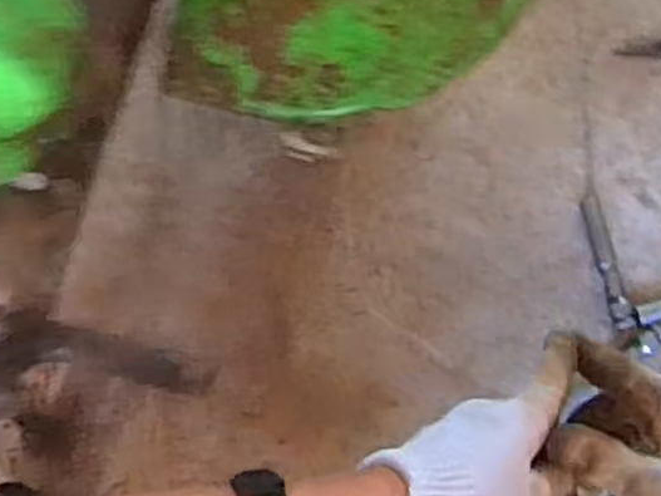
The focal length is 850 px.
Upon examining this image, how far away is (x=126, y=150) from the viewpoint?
33.77 inches

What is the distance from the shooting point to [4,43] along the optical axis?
0.309 m

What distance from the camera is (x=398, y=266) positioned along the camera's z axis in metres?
0.860

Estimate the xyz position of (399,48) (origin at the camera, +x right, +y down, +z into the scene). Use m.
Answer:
(0.040, -0.114, 0.501)

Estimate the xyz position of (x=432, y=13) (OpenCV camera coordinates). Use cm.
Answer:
(5.8, -13.3, 50.0)

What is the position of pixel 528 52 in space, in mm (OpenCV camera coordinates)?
(210, -205, 915)

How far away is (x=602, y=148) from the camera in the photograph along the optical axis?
2.954ft

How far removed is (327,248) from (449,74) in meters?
0.371

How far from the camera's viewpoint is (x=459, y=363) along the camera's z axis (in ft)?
2.758

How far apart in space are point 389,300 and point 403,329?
0.032 m

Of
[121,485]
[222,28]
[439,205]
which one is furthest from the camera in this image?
[439,205]

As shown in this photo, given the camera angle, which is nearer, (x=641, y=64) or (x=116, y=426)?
(x=116, y=426)

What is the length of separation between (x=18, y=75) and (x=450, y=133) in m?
0.624

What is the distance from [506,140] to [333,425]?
34.8 centimetres

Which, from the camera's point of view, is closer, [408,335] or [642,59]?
[408,335]

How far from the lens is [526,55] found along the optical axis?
2.997 feet

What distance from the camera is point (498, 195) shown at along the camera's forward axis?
88.5cm

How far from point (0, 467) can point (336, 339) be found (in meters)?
0.343

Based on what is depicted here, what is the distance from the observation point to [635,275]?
2.825 feet

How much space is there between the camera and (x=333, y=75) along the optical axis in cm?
50.5

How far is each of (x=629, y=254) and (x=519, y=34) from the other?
0.259 metres

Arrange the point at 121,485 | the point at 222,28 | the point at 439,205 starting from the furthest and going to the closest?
the point at 439,205 → the point at 121,485 → the point at 222,28
